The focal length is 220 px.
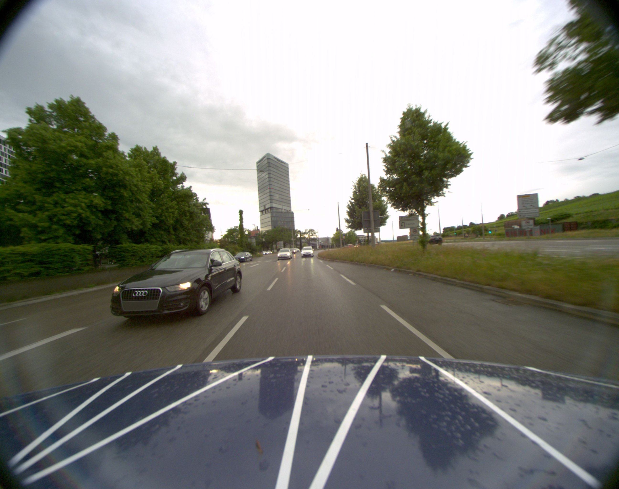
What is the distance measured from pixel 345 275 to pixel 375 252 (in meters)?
8.23

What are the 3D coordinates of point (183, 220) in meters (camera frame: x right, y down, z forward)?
(-14.52, -2.99, 24.76)

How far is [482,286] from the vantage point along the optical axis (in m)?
6.73

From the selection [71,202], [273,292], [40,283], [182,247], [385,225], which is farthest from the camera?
[385,225]

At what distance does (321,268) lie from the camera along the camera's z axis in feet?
52.4

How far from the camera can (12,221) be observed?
1346 cm

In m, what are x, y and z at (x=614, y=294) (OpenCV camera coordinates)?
(6.48, 1.02, 4.64)

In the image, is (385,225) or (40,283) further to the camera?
(385,225)

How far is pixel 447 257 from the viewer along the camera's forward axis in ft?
35.8

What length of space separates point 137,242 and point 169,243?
3.28 m

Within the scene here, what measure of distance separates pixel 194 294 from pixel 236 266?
117 inches

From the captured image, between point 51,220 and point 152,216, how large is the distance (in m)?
8.98

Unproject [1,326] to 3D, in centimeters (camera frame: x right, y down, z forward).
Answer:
(-859, 221, 603)

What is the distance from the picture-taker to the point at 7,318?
7.08m

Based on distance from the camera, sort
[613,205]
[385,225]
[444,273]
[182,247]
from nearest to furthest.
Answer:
[444,273]
[182,247]
[385,225]
[613,205]

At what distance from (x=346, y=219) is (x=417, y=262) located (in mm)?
18235

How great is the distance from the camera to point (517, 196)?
1044 inches

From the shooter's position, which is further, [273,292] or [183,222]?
[183,222]

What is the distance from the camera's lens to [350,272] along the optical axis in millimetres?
12982

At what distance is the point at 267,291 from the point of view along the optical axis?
27.2ft

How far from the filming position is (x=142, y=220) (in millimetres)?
18343

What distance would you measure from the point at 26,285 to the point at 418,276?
17007 mm

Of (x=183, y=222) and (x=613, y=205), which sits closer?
(x=183, y=222)
